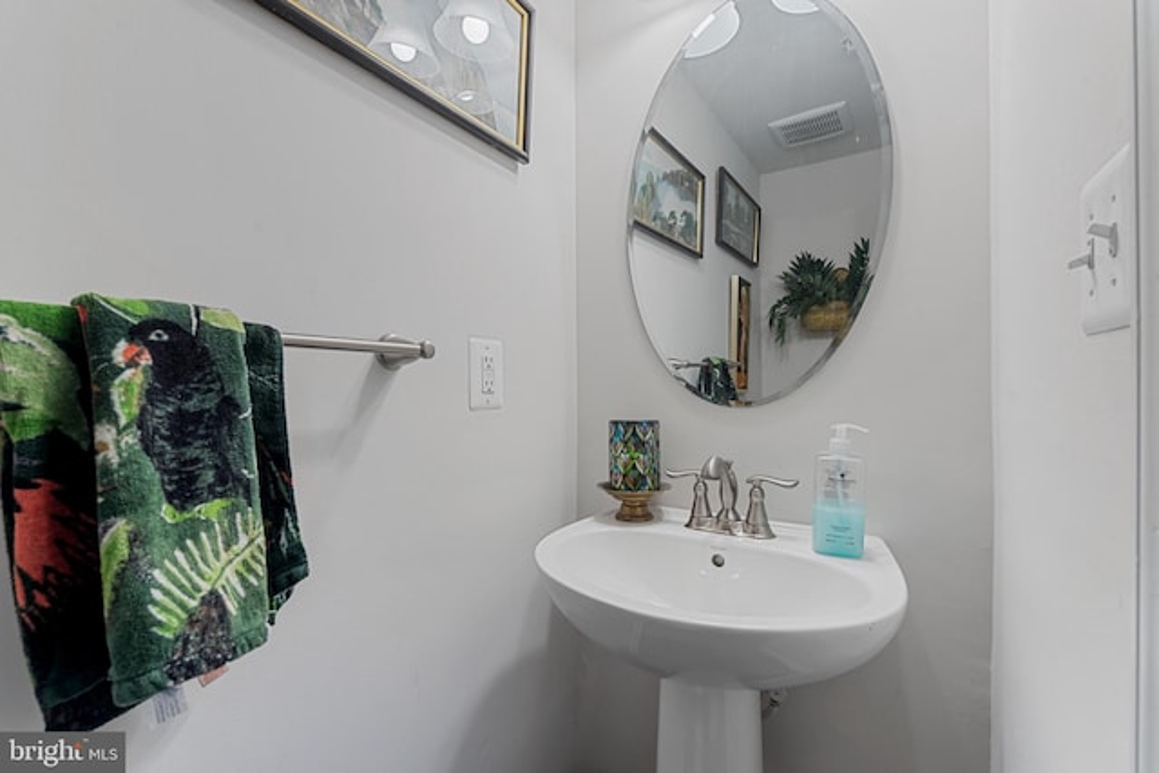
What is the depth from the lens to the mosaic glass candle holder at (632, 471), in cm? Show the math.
Edge pixels: (632, 419), (632, 523)
Actual span across the line of sight ≈ 21.7 cm
Apparent span = 523 - 419 = 104 px
Focal length ≈ 520 px
Distance from the camera = focal length · actual span / apparent span = 520 · 21.7 / 104 = 108.5 cm
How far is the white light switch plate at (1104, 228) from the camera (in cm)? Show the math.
Edge pixels: (1121, 148), (1121, 329)
Actual span across the line of sight ≈ 12.2 cm
Apparent span = 329 - 148 = 181 px
Distance from the camera = focal length · actual span / apparent span = 520 · 12.2 / 181 = 35.0 cm
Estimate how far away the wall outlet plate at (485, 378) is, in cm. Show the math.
Edge pixels: (486, 338), (485, 409)
Actual span across the line of sight ≈ 13.6 cm
Apparent span = √((486 - 485)² + (409 - 338)²) = 71 px
Distance from the camera = focal length · actual span / apparent span = 520 · 13.6 / 71 = 99.6 cm
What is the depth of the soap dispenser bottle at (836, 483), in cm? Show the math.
Edge pixels: (840, 423), (838, 557)
Actual span across the line of sight ≈ 23.1 cm
Apparent span = √((840 - 838)² + (557 - 423)²) = 134 px
Distance from the camera = focal length · actual span / apparent span = 520 · 23.1 / 134 = 89.6 cm
